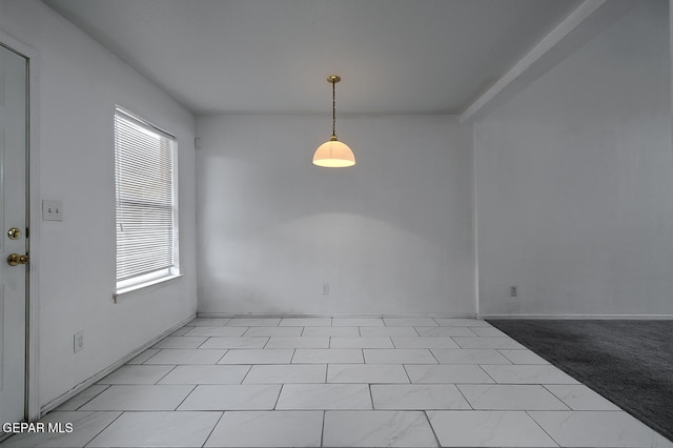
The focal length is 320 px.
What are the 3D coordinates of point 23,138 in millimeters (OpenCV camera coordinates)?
(-1903, -521, 1940)

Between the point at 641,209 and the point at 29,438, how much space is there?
633 centimetres

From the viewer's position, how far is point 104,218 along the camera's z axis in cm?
260

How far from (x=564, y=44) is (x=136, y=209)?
3.89 m

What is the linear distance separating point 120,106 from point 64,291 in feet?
5.28

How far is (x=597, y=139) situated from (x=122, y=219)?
5.61 meters

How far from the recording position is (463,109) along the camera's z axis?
409 cm

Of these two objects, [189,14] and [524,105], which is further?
[524,105]

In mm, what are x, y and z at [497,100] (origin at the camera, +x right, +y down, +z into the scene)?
(1752, -1341, 3461)

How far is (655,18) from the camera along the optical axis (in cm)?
426

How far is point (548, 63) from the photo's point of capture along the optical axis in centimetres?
266

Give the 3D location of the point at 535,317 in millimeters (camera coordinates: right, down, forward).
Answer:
(2582, 1206, 4133)

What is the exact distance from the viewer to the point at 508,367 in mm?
2701

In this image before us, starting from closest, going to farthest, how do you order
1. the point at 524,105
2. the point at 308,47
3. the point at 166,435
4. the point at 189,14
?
1. the point at 166,435
2. the point at 189,14
3. the point at 308,47
4. the point at 524,105

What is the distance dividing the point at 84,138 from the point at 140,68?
991mm

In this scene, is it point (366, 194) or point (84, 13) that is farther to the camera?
point (366, 194)

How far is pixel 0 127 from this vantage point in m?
1.80

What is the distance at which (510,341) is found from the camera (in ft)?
10.9

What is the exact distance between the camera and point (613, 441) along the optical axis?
1.77m

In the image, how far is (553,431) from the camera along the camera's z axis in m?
1.85

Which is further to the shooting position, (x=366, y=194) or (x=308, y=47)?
(x=366, y=194)

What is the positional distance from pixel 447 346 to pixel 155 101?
12.8ft

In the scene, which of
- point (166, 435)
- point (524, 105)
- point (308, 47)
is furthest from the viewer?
point (524, 105)
